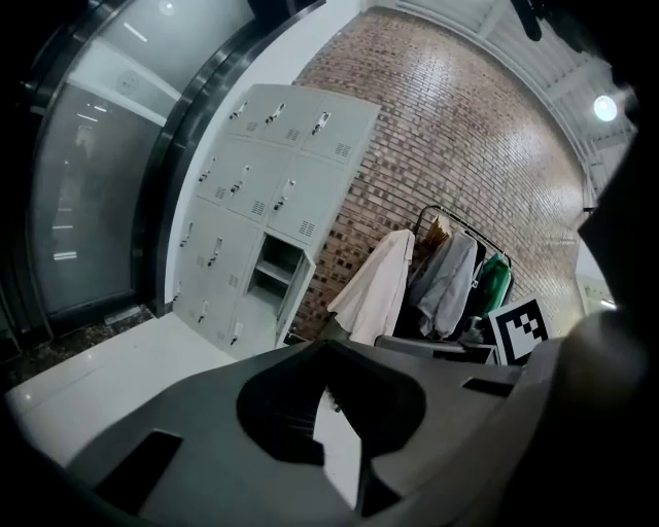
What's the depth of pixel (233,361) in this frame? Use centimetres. 87.6 cm.
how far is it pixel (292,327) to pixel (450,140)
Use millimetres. 2260 mm.
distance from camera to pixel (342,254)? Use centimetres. 118.4 cm.
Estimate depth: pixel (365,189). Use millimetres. 1111 mm.
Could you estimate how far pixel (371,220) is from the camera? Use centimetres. 113.5 cm.
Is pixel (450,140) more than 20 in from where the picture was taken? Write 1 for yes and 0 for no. 1
